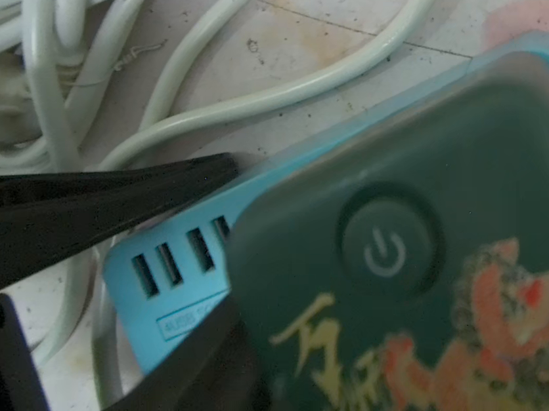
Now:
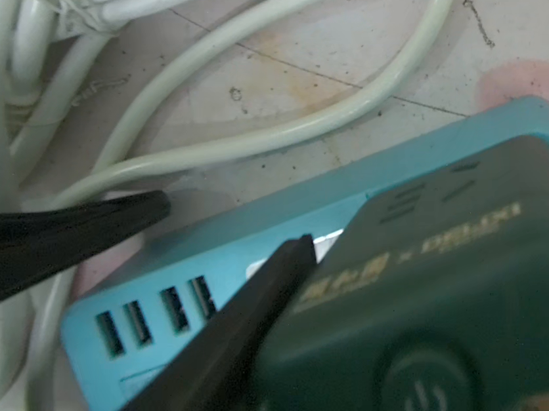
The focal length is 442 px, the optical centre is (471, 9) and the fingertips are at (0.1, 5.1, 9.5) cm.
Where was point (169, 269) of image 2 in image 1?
[193, 211]
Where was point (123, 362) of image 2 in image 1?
[158, 301]
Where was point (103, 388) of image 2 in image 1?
[143, 327]
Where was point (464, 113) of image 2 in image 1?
[470, 54]
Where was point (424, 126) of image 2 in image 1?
[432, 70]
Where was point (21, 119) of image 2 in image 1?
[70, 80]
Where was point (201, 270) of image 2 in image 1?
[221, 211]
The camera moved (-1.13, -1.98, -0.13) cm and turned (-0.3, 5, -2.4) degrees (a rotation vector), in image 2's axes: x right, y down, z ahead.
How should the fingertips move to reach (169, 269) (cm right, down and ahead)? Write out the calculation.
Same point in image 1: (193, 211)
Lens distortion: small
With the camera's turn undone = (193, 211) rotated by (0.3, -5, 2.4) degrees = (128, 207)
Shift in y = 207 − 269 = -62 px
Pixels from centre = 207 − 9 = 198 px
Depth = (focal length × move down − pixels from centre × move ahead) ÷ shift = (442 × (-1.98) − 198 × (-0.13)) ÷ (-62) = (-875.16 − (-25.74)) ÷ (-62) = -849.42 ÷ (-62) = 13.7 cm
Right of the camera ≈ -9.4 cm
Down from the camera ≈ 7.6 cm
From the fingertips = (right, down, depth) − fingertips = (-9.4, 7.6, 13.7) − (0.1, 5.1, 9.5) = (-9.5, 2.5, 4.2) cm
If I closed now, would that point be between the fingertips? no
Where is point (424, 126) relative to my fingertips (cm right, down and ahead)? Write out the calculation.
Same point in image 1: (432, 70)
Lens distortion: small
With the camera's turn undone = (432, 70) rotated by (0.3, -5, 2.4) degrees = (390, 66)
Shift in y = 66 − 126 = -60 px
Pixels from centre = 66 − 9 = 57 px
Depth = (focal length × move down − pixels from centre × move ahead) ÷ shift = (442 × (-1.98) − 57 × (-0.13)) ÷ (-60) = (-875.16 − (-7.41)) ÷ (-60) = -867.75 ÷ (-60) = 14.5 cm
Right of the camera ≈ -1.5 cm
Down from the camera ≈ 3.6 cm
From the fingertips = (right, down, depth) − fingertips = (-1.5, 3.6, 14.5) − (0.1, 5.1, 9.5) = (-1.6, -1.5, 5.0) cm
If I closed now, would that point be between the fingertips? no
